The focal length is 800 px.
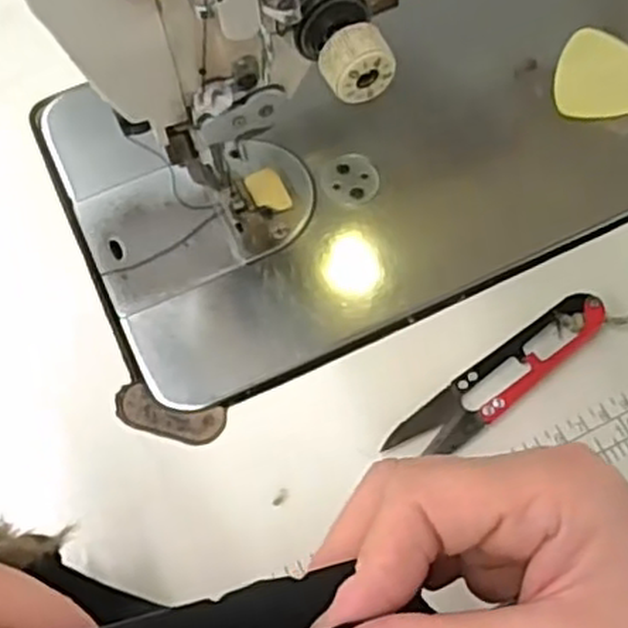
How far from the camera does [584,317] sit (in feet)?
1.040

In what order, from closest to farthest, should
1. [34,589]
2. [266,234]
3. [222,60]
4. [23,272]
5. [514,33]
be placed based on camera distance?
[34,589]
[222,60]
[266,234]
[514,33]
[23,272]

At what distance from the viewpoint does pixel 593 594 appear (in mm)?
187

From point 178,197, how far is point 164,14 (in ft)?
0.476

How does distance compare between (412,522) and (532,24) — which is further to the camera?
(532,24)

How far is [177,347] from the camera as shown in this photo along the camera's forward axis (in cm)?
41.3

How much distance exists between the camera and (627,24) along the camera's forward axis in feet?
1.298

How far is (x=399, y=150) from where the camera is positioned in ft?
1.248

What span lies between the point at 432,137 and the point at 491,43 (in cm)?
6.3

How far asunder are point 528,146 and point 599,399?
0.438 feet

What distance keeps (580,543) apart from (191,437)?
6.74 inches

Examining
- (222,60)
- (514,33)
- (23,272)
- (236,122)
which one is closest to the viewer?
(222,60)

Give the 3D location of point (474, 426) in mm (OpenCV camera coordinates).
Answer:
(62, 44, 304)

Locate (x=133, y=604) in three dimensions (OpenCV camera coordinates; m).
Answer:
(-0.058, 0.094, 0.262)

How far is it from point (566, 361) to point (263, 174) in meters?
0.157

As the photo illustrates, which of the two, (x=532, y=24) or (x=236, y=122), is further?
(x=532, y=24)

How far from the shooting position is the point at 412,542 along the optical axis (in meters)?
0.196

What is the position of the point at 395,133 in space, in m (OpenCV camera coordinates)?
(0.039, -0.085, 0.380)

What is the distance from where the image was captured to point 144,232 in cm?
35.9

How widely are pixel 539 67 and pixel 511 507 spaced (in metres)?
0.264

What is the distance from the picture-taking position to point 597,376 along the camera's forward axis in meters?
0.311

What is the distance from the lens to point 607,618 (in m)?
0.185
